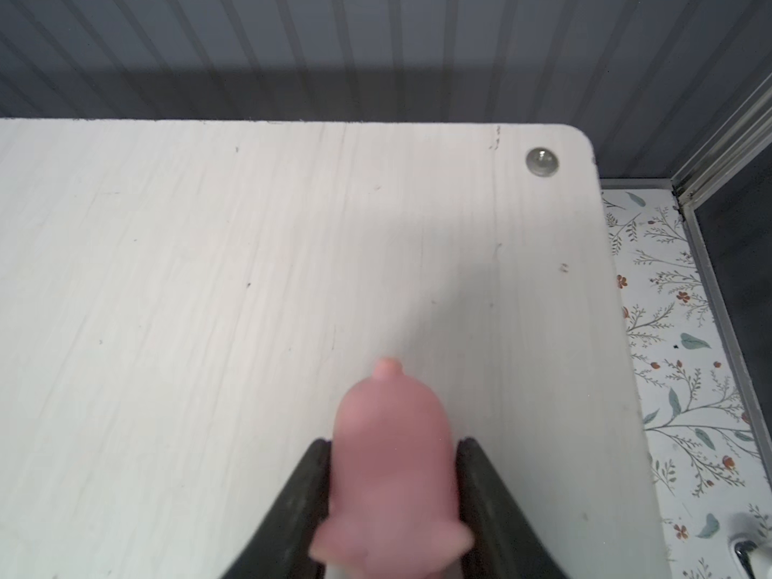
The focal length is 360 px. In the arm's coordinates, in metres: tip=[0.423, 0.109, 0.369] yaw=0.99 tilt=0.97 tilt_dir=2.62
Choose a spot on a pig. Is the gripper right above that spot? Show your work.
Pig: at (376, 513)
Where the gripper would land: (391, 458)
Offset right in the image ≈ -0.001 m
Offset up in the image ≈ -0.009 m
Image right, in the arm's axes = (cos(yaw), sin(yaw)) = (cos(0.99), sin(0.99)) = (0.549, 0.836)
Image up, in the arm's axes = (-sin(yaw), cos(yaw)) = (-0.836, 0.549)
Move = offset right × image right + offset up × image up = -0.001 × (0.549, 0.836) + (-0.009) × (-0.836, 0.549) = (0.007, -0.006) m
Goal = tip + move = (0.423, 0.109) + (0.007, -0.006) = (0.430, 0.103) m
Length of the move = √(0.007² + (-0.006)²) = 0.009 m
Lined up (within 0.02 m)? 0.009 < 0.02, so yes
